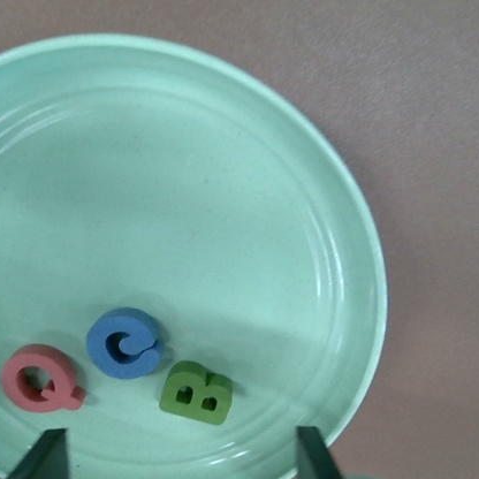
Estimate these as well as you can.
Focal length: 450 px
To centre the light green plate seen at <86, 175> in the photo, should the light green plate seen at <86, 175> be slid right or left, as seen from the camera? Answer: right
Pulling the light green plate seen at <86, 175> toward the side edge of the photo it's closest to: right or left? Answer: left
